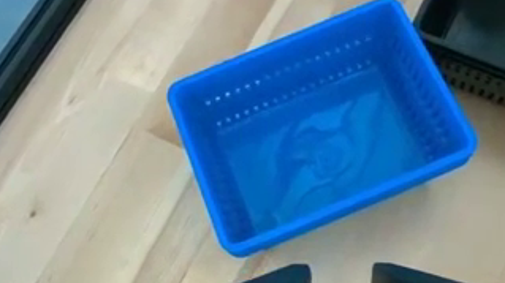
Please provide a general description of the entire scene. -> An empty blue plastic basket with perforated sides rests on a light wooden surface. Part of a black container is visible at the upper right, and a dark edge crosses the upper left corner. Two dark gripper tips appear at the bottom of the view.
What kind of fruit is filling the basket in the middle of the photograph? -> None; the basket is empty.
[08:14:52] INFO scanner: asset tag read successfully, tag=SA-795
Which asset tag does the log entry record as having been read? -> SA-795
Set the gripper width for the blue basket near <322, 127>: how wide is it? -> Around 15.5cm.
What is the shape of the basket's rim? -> Rectangular with rounded corners.
